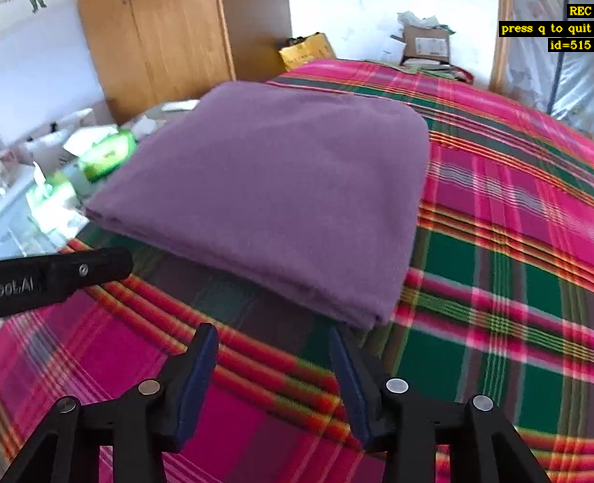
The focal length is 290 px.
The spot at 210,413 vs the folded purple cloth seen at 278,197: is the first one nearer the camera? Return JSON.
{"answer": true}
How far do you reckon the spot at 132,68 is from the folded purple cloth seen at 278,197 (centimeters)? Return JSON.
{"answer_cm": 131}
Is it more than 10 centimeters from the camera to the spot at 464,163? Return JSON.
{"answer": true}
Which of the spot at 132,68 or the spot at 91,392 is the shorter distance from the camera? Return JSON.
{"answer": "spot at 91,392"}
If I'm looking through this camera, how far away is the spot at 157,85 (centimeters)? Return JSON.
{"answer_cm": 101}
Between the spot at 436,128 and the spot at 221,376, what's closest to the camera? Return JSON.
{"answer": "spot at 221,376"}
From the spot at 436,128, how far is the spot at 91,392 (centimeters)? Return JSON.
{"answer_cm": 38}
